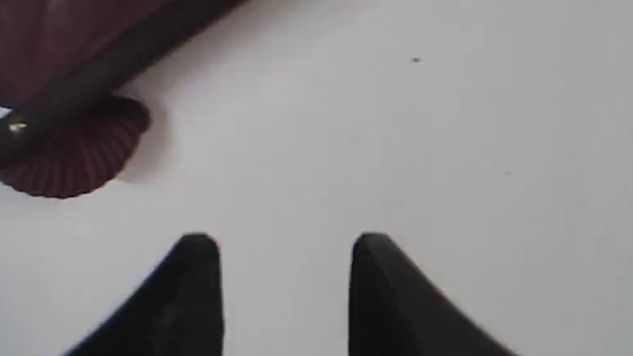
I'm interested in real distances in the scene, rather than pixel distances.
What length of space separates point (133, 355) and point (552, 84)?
12.5 cm

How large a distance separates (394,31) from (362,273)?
3.69 inches

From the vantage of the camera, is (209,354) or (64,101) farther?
(64,101)

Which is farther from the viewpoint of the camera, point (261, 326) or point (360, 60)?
point (261, 326)

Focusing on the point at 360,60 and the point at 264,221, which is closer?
the point at 360,60

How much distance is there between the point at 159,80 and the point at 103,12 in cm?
3.0

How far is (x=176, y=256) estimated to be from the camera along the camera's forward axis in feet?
0.351

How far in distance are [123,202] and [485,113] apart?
0.116 metres

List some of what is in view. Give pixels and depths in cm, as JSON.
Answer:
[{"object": "pivot", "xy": [17, 127], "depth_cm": 20.1}]

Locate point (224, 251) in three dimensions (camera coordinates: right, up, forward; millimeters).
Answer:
(-27, -22, 225)

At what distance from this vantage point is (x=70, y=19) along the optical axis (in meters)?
0.197

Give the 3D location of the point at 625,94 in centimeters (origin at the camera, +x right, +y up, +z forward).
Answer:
(6.8, 1.8, 16.8)

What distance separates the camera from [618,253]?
18.0 centimetres

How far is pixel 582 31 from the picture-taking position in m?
0.167

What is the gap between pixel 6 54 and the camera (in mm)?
216

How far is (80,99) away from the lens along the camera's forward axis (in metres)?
0.194

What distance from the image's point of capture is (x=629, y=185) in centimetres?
17.4

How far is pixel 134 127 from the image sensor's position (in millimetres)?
215
